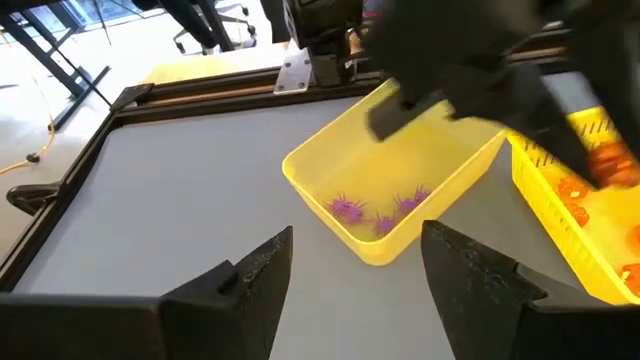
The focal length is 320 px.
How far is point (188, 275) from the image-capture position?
1.078 ft

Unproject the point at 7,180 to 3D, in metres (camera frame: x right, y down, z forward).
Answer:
(-1.975, -0.019, 2.010)

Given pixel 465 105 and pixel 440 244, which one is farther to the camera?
pixel 465 105

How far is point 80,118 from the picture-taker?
2.260 m

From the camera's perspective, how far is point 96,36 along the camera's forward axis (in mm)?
3025

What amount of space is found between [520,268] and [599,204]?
27.9 cm

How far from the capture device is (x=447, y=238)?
0.093 m

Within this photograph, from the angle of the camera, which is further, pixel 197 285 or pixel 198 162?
pixel 198 162

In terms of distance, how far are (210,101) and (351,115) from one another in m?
0.260

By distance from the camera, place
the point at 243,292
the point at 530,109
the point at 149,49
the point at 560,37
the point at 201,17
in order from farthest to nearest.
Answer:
the point at 149,49 → the point at 201,17 → the point at 560,37 → the point at 530,109 → the point at 243,292

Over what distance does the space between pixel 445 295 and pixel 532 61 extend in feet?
1.313

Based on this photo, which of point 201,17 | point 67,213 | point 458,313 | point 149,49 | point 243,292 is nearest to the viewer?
point 243,292

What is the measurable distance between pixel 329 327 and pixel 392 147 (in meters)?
0.200

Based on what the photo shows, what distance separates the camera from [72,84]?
237.6 centimetres

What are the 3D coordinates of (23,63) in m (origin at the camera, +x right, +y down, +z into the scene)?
(-2.757, -1.106, 2.957)

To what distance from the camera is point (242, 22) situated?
2320 millimetres

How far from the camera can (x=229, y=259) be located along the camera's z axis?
12.96 inches

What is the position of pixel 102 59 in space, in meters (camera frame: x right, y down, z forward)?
(-1.856, -1.045, 2.698)

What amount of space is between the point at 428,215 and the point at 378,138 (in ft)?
0.364

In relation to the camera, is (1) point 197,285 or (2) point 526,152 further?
(2) point 526,152

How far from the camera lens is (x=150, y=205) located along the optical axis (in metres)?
0.401

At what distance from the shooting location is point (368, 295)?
0.907ft

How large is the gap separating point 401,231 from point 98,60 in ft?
10.930
